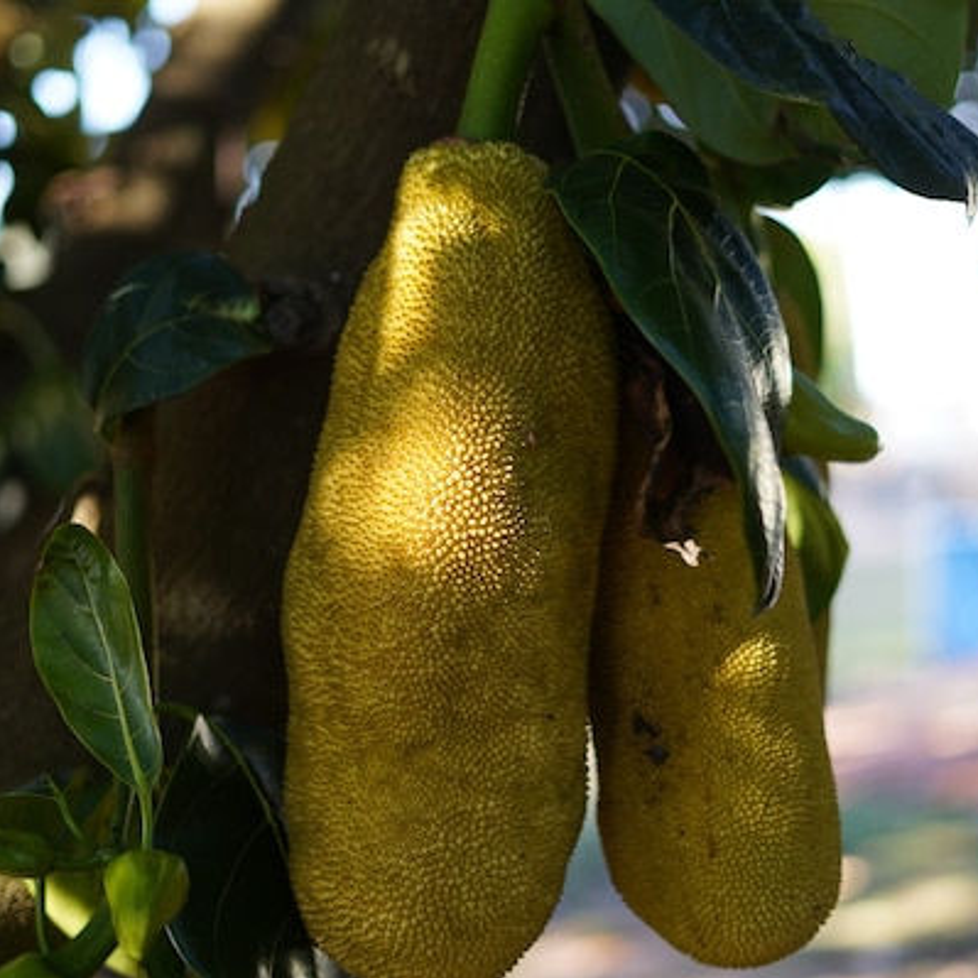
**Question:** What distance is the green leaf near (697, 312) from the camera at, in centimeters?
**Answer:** Depth: 109.1 centimeters.

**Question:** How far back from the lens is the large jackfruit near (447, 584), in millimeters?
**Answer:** Approximately 1092 millimeters.

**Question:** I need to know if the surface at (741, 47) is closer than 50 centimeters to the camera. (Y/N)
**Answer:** N.

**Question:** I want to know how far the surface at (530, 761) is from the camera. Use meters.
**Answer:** That's 1.104 meters.

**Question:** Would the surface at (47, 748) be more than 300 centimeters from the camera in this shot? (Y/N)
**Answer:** N.

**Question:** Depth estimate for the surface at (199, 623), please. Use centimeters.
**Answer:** It's 129.5 centimeters away.

